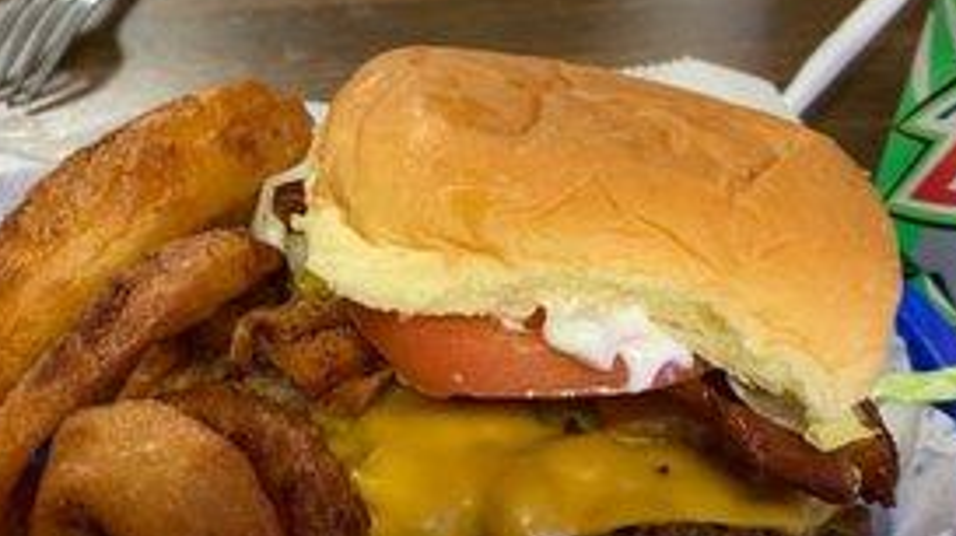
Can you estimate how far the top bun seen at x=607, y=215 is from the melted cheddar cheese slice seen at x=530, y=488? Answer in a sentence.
The 3D distance between the melted cheddar cheese slice seen at x=530, y=488 and the top bun seen at x=607, y=215 comes to 0.053 metres.
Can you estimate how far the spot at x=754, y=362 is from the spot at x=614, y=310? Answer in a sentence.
The 3D distance between the spot at x=614, y=310 and the spot at x=754, y=362 comes to 0.028 metres.
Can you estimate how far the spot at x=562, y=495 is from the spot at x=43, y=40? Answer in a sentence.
The 3D distance between the spot at x=43, y=40 and the spot at x=562, y=495 comes to 0.223 metres.
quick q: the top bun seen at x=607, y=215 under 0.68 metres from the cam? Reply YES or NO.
YES.
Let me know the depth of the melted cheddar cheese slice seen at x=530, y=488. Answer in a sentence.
By my estimate, the melted cheddar cheese slice seen at x=530, y=488 is 0.471 metres from the camera.
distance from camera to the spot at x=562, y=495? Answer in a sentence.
Relative to the camera, the spot at x=562, y=495 sits at a depth of 0.471 metres.
